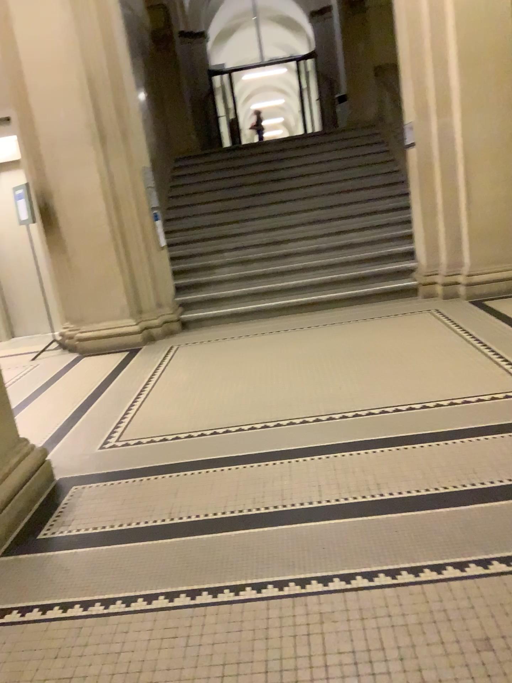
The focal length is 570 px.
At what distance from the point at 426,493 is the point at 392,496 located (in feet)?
0.49

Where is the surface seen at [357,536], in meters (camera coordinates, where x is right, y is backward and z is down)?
(0.40, -2.24, 0.80)

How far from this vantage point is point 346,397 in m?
3.71

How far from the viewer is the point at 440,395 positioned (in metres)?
3.51

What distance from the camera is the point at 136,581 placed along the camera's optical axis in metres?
2.16

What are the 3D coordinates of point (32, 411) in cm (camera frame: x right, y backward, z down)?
(-171, -436, 59)

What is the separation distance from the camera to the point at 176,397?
417cm

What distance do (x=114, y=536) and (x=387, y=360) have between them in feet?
8.22

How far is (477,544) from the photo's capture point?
2084 millimetres

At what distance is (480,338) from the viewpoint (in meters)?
4.43

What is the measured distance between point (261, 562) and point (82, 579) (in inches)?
27.8

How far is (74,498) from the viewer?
114 inches

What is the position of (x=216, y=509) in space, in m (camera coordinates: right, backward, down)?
(-0.18, -2.60, 0.80)

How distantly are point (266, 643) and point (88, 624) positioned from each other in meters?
0.64

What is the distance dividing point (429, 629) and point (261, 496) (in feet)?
3.49

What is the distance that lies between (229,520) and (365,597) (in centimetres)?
77

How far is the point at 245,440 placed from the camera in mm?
3305

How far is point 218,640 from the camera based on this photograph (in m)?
1.82
